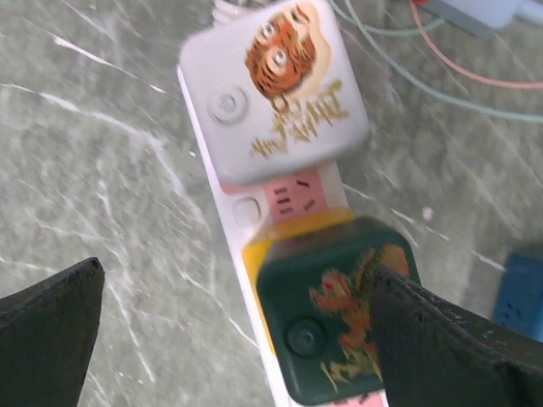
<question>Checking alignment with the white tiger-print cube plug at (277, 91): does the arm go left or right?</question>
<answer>right</answer>
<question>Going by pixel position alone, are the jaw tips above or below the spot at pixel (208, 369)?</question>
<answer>above</answer>
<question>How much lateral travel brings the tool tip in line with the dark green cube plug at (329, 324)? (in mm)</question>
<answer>right 33mm</answer>
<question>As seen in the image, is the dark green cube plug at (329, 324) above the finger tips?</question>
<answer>no</answer>
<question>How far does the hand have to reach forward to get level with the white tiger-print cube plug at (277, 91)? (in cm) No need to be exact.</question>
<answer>5cm</answer>
